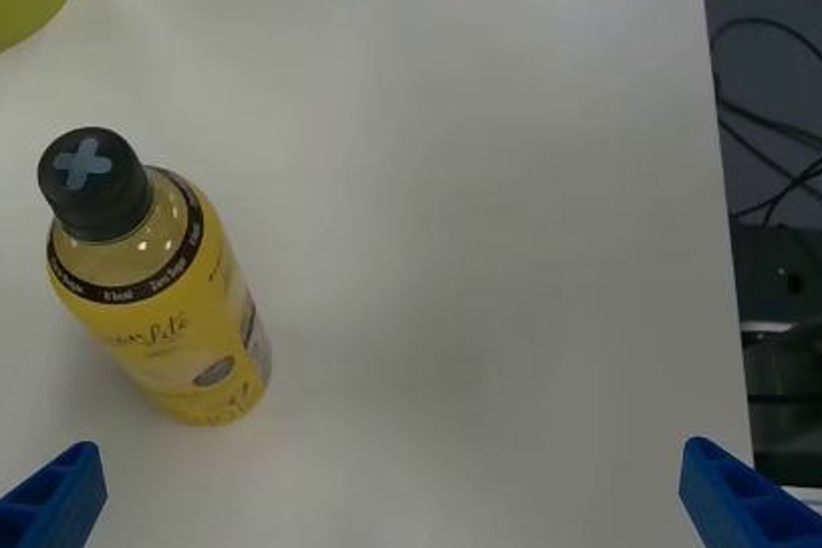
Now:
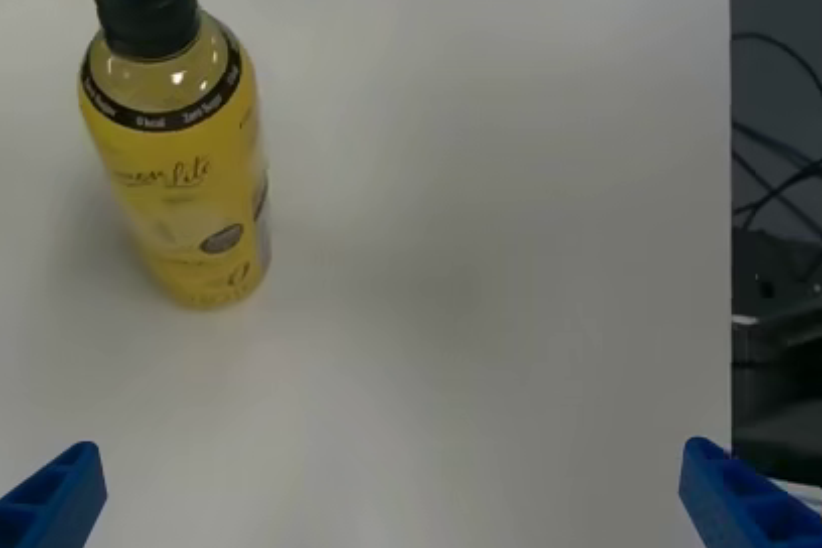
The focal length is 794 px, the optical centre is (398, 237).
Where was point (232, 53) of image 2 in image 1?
[192, 210]
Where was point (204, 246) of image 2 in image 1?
[197, 381]
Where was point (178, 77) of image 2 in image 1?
[142, 245]
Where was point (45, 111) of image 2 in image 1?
[37, 241]
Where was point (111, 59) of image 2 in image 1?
[73, 242]
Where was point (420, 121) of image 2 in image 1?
[406, 202]
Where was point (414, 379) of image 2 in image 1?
[427, 474]
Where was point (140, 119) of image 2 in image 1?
[107, 294]
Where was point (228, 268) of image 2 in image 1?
[227, 392]
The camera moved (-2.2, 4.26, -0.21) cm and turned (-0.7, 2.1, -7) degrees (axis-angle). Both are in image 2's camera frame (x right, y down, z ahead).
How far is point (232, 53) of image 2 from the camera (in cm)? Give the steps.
Same point in image 1: (192, 210)
Lens distortion: small
Without the rotation = (192, 210) rotated by (0.7, -2.1, 7) degrees = (166, 173)
Parallax in y = 173 − 53 = 120 px
Pixels from centre = 173 − 237 = -64 px
Depth = (focal length × move down − pixels from centre × move ahead) / parallax = (794 × 4.26 − (-64) × (-0.21)) / 120 = (3382.44 − 13.44) / 120 = 3369 / 120 = 28.1 cm
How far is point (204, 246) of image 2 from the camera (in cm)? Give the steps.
Same point in image 1: (197, 381)
Lens distortion: small
Without the rotation = (197, 381) rotated by (0.7, -2.1, 7) degrees = (151, 345)
Parallax in y = 345 − 246 = 99 px
Pixels from centre = 345 − 237 = 108 px
Depth = (focal length × move down − pixels from centre × move ahead) / parallax = (794 × 4.26 − 108 × (-0.21)) / 99 = (3382.44 − (-22.68)) / 99 = 3405.12 / 99 = 34.4 cm
